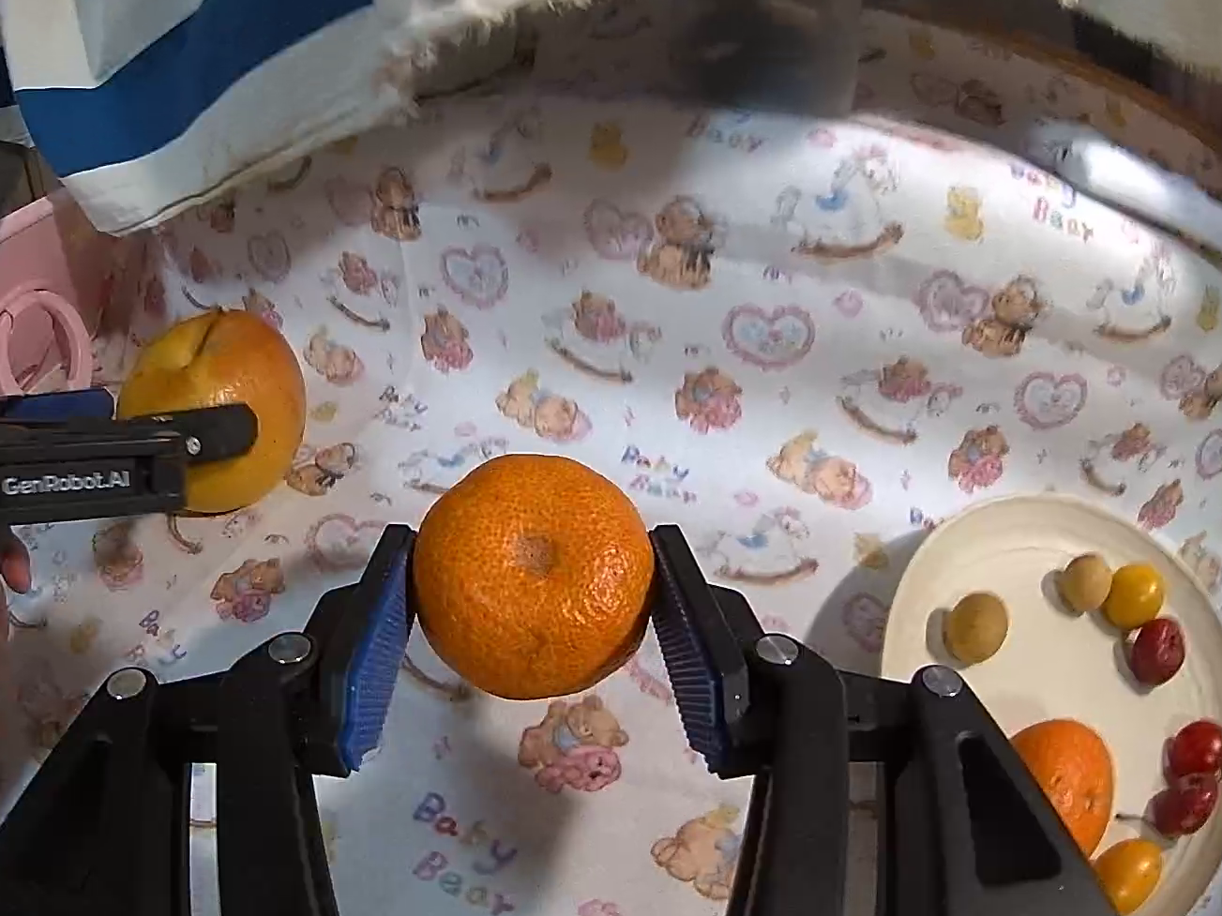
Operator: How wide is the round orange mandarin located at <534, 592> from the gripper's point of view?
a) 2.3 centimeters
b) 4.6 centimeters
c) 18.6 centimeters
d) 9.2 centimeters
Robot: b)
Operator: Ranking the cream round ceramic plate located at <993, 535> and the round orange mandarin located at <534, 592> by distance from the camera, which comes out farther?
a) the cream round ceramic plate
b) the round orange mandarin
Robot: a)
